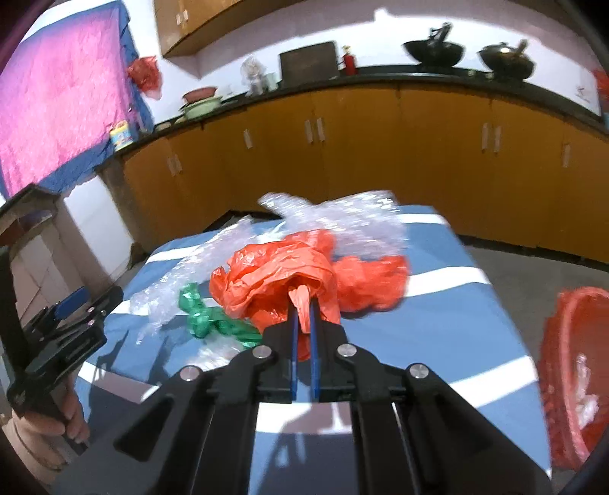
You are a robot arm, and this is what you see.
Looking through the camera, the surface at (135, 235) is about 1359 millimeters away.
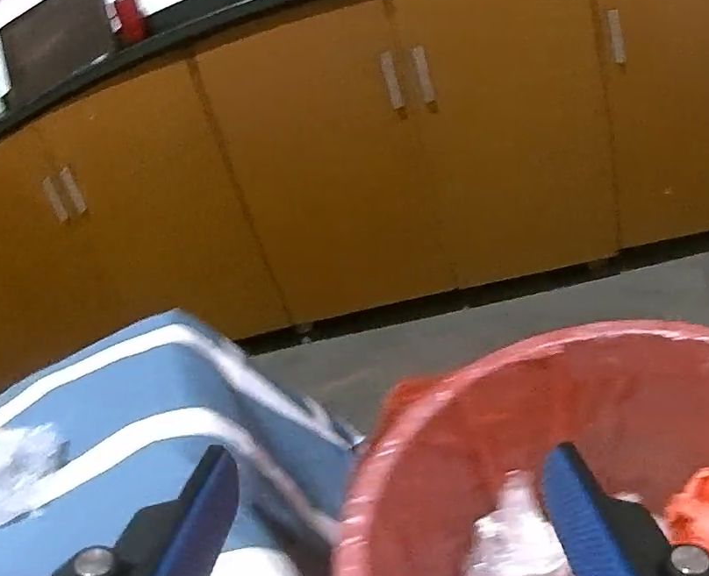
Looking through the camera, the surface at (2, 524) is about 296 millimeters away.
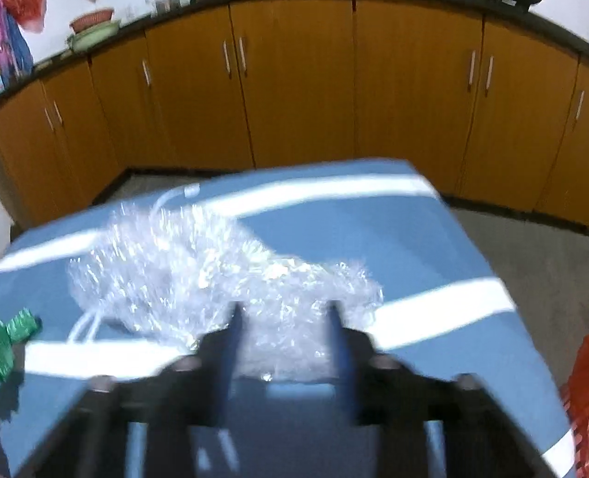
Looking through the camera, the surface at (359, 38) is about 649 millimeters away.
